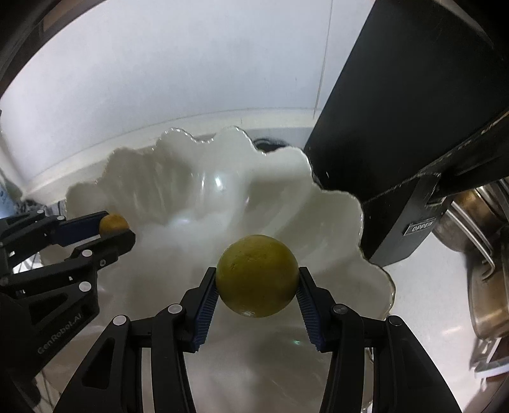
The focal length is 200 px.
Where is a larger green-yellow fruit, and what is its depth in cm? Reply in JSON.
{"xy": [257, 273], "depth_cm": 9.2}
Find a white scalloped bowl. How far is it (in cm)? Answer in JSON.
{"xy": [190, 197], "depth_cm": 18.8}
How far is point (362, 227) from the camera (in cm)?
12.0
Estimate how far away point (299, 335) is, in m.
0.12
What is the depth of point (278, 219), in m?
0.17
